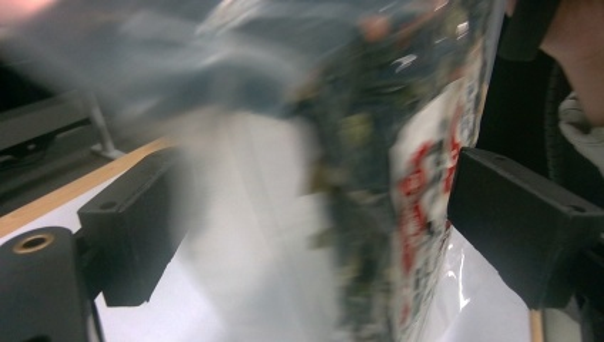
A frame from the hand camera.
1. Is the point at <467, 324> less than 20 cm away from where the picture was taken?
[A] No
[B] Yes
[A] No
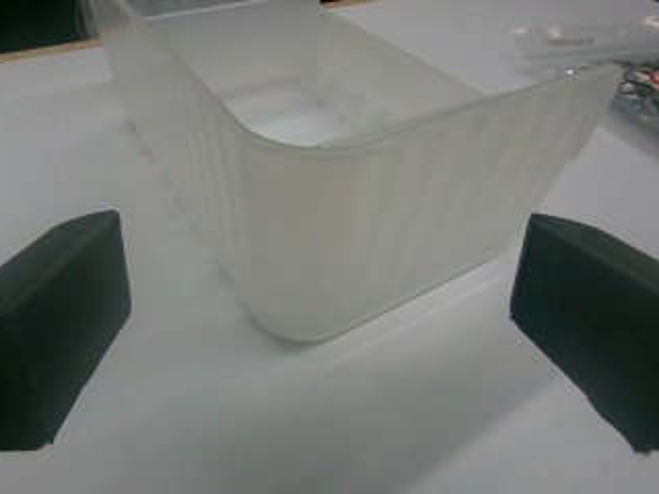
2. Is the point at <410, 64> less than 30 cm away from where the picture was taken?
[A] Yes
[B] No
[A] Yes
